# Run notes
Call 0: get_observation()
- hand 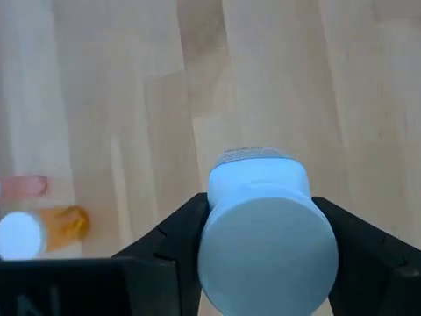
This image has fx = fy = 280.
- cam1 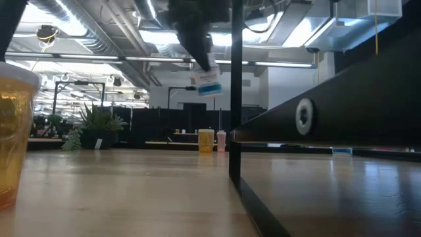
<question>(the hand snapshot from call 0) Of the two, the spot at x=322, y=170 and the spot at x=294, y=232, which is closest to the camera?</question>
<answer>The spot at x=294, y=232.</answer>
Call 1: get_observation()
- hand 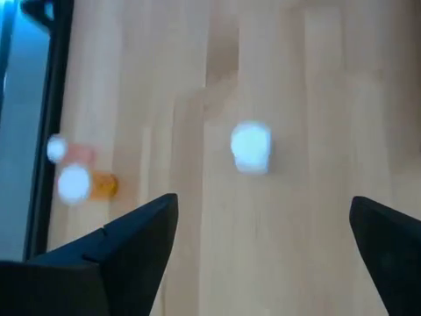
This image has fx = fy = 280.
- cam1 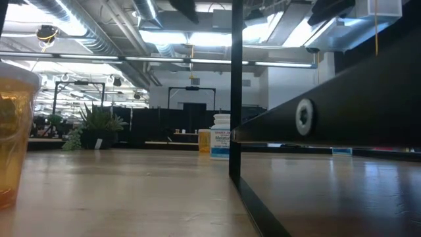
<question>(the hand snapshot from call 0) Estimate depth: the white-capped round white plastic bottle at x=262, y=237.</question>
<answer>Around 0.075 metres.</answer>
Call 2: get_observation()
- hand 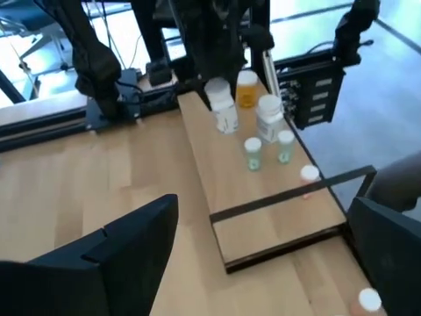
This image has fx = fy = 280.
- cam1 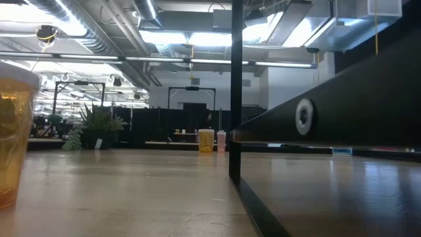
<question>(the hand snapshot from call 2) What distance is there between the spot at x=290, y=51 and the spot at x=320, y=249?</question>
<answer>Around 2.055 metres.</answer>
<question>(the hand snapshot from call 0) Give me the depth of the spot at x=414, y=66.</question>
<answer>Around 0.241 metres.</answer>
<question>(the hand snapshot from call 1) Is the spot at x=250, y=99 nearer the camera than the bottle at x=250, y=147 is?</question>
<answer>No.</answer>
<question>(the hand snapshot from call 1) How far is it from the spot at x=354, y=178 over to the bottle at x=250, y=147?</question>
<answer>Around 0.145 metres.</answer>
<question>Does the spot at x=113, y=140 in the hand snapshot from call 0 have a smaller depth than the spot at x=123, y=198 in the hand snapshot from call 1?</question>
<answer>Yes.</answer>
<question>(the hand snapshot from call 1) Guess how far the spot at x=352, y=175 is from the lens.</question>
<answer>Around 0.333 metres.</answer>
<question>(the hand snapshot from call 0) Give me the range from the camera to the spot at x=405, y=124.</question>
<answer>Around 0.241 metres.</answer>
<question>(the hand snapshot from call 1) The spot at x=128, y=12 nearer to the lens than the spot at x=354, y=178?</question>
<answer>No.</answer>
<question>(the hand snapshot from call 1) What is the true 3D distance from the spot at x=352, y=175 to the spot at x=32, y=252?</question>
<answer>Around 0.455 metres.</answer>
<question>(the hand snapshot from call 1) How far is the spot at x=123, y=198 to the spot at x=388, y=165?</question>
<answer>Around 0.356 metres.</answer>
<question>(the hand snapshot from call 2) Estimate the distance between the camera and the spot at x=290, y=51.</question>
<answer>Around 2.184 metres.</answer>
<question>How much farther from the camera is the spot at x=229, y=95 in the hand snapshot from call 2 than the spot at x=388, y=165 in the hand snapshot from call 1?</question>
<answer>0.116 metres.</answer>
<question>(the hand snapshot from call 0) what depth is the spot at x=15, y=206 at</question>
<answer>Around 0.337 metres.</answer>
